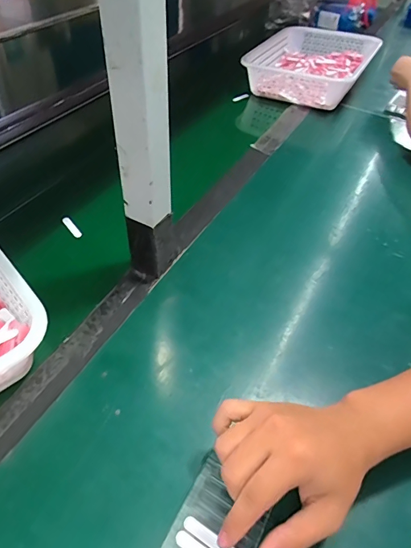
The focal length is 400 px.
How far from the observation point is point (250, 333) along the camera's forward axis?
48.5cm

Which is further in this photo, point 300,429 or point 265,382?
point 265,382

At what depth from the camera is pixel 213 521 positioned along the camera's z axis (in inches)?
13.91

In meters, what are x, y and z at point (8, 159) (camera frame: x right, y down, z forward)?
(-0.382, -0.222, 0.752)

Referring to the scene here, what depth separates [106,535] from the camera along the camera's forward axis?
34.3 centimetres

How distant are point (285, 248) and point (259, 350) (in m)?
0.189

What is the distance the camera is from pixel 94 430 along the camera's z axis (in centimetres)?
39.9

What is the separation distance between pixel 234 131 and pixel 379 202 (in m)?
0.466

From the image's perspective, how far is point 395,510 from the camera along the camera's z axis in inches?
14.71

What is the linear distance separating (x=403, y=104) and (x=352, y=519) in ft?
3.017

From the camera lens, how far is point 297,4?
143.0cm

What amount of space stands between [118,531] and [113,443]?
0.072 meters

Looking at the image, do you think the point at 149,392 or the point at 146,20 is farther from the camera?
the point at 149,392

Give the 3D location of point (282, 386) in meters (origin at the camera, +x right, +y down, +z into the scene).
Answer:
(0.084, 0.122, 0.445)

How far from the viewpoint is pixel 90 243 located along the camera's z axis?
580mm

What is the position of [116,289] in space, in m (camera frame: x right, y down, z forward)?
(-0.116, 0.020, 0.516)

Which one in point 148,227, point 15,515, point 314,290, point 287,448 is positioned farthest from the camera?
point 314,290

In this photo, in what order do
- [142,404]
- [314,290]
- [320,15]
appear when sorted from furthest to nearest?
[320,15]
[314,290]
[142,404]

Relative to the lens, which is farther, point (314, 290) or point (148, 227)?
point (314, 290)

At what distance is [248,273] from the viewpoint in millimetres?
560

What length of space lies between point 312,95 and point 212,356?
0.718 m

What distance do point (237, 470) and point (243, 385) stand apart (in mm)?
139

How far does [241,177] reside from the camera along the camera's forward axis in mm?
715
